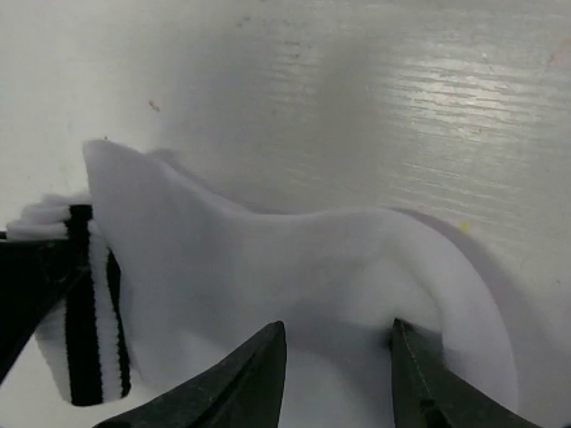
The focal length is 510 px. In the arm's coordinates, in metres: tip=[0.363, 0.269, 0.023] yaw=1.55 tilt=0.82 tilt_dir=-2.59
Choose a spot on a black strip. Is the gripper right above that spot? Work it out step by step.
Black strip: pixel (79, 322)
Where the gripper would land: (354, 328)
Error right in the image: about -0.105 m
Error up in the image: about -0.007 m
Image right, in the arm's axes = (cos(yaw), sin(yaw)) = (cos(1.55), sin(1.55)) = (0.021, 1.000)
Image up, in the arm's axes = (-sin(yaw), cos(yaw)) = (-1.000, 0.021)
Move = error right * image right + error up * image up = -0.105 * (0.021, 1.000) + (-0.007) * (-1.000, 0.021) = (0.005, -0.105) m
Target = tip + move = (0.363, 0.269) + (0.005, -0.105) = (0.368, 0.164) m
Distance to move = sqrt(0.005^2 + (-0.105)^2) = 0.105 m
Lined up (within 0.02 m)? 0.105 >= 0.02, so no
